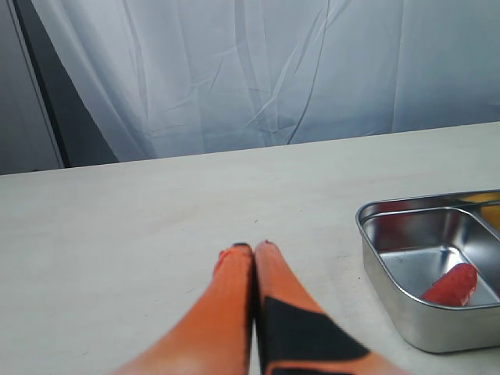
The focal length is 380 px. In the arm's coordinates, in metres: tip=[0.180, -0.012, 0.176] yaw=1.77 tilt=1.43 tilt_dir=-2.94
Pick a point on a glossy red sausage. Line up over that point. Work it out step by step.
Glossy red sausage: pixel (454, 289)
Where the gripper would land: below the picture
Offset right in the picture ≈ 0.177 m
Offset up in the picture ≈ 0.162 m
Picture right, in the arm's axes = (cos(yaw), sin(yaw)) = (cos(1.77), sin(1.77)) = (-0.198, 0.980)
Picture up, in the arm's axes = (-sin(yaw), cos(yaw)) = (-0.980, -0.198)
Move = offset right · picture right + offset up · picture up = 0.177 · (-0.198, 0.980) + 0.162 · (-0.980, -0.198) = (-0.194, 0.141) m
Target = tip + move = (0.180, -0.012) + (-0.194, 0.141) = (-0.014, 0.129) m
Distance to move = √((-0.194)² + 0.141²) = 0.240 m
Lined up before moving (within 0.02 m)? 0.240 ≥ 0.02, so no
